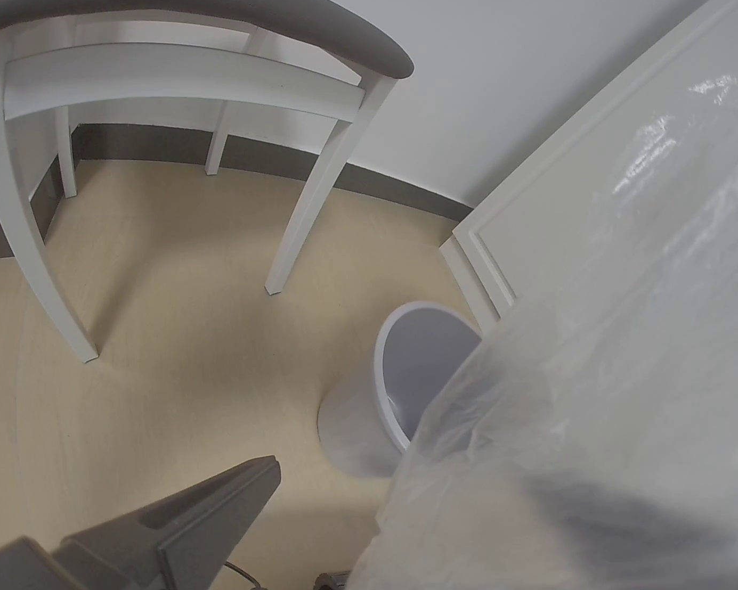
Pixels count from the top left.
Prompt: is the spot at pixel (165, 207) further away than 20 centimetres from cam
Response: yes

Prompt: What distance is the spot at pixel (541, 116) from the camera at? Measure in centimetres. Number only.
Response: 79.4

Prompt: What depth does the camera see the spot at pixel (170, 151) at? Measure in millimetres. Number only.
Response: 554

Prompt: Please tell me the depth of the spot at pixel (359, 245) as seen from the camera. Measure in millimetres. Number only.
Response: 753

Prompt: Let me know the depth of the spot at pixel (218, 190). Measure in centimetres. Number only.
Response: 60.6

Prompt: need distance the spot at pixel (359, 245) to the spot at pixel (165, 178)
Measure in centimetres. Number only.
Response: 51.0

